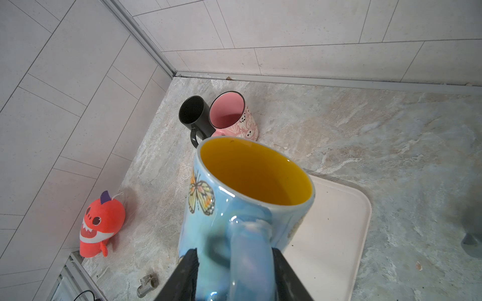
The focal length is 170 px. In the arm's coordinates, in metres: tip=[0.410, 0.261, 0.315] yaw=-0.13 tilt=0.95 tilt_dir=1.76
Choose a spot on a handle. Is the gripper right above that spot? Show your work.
Handle: pixel (194, 130)
Going straight down, the gripper lands at: (288, 245)
Error right in the image ≈ -0.188 m
Error up in the image ≈ 0.255 m
Image right, in the arm's axes = (cos(yaw), sin(yaw)) = (cos(-0.13), sin(-0.13)) = (0.992, -0.130)
Image up, in the arm's axes = (-sin(yaw), cos(yaw)) = (0.130, 0.992)
Move = error right · image right + error up · image up = -0.188 · (0.992, -0.130) + 0.255 · (0.130, 0.992) = (-0.153, 0.277) m
Target = tip + move = (0.410, 0.261) + (-0.153, 0.277) = (0.257, 0.538) m
Length of the move = √((-0.153)² + 0.277²) = 0.316 m
Lined up (within 0.02 m)? 0.316 ≥ 0.02, so no
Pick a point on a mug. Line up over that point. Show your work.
Mug: pixel (230, 110)
Going straight down, the gripper lands at: (288, 245)
Error right in the image ≈ -0.087 m
Error up in the image ≈ 0.278 m
Image right, in the arm's axes = (cos(yaw), sin(yaw)) = (cos(-0.13), sin(-0.13)) = (0.992, -0.130)
Image up, in the arm's axes = (-sin(yaw), cos(yaw)) = (0.130, 0.992)
Move = error right · image right + error up · image up = -0.087 · (0.992, -0.130) + 0.278 · (0.130, 0.992) = (-0.050, 0.287) m
Target = tip + move = (0.410, 0.261) + (-0.050, 0.287) = (0.360, 0.548) m
Length of the move = √((-0.050)² + 0.287²) = 0.291 m
Lined up to begin with (within 0.02 m)? 0.291 ≥ 0.02, so no
